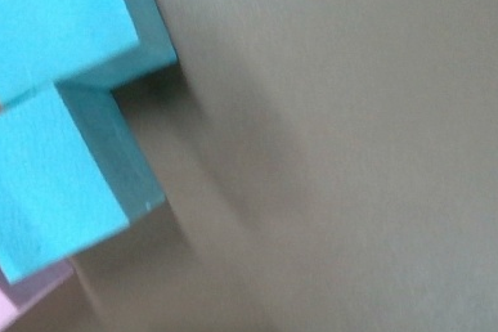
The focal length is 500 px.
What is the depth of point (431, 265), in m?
0.241
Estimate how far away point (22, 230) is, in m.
0.197
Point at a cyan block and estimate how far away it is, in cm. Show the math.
Location: (52, 176)
Opposite edges: (12, 106), (87, 246)
Apparent size = √((87 − 12)² + (246 − 106)²) = 159 px
Real size ≈ 5.9 cm
Distance = focal length × real size / apparent size = 500 × 5.9 / 159 = 18.6 cm
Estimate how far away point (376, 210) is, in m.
0.239
